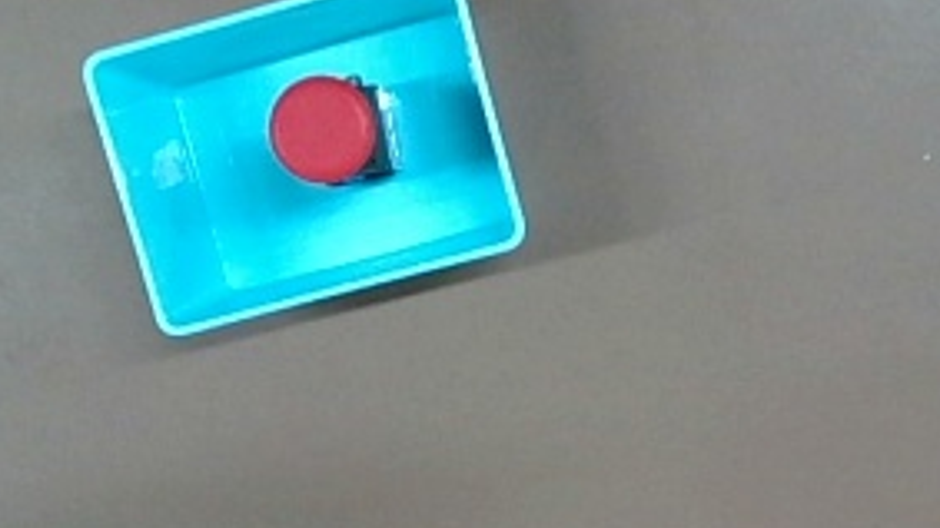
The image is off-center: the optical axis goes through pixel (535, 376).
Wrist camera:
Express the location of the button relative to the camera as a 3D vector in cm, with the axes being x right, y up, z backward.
(-7.4, 8.9, -46.1)
